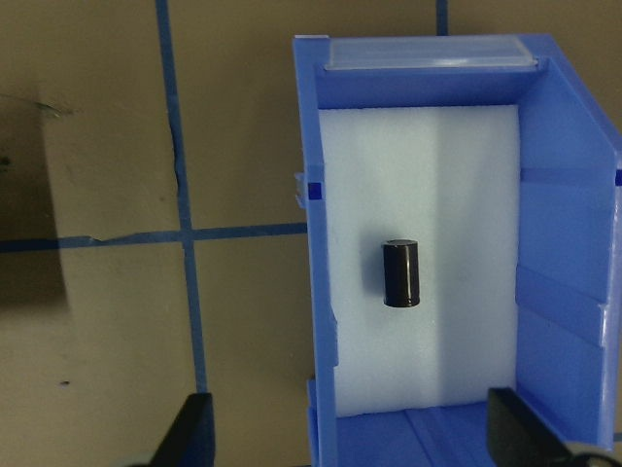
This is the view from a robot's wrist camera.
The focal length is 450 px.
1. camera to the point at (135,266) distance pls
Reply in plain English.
The range from the camera to the point at (135,266) is 40.1 cm.
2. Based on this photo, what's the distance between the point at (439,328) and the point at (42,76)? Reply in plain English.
The straight-line distance between the point at (439,328) and the point at (42,76) is 41.2 cm.
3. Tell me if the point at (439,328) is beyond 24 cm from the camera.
yes
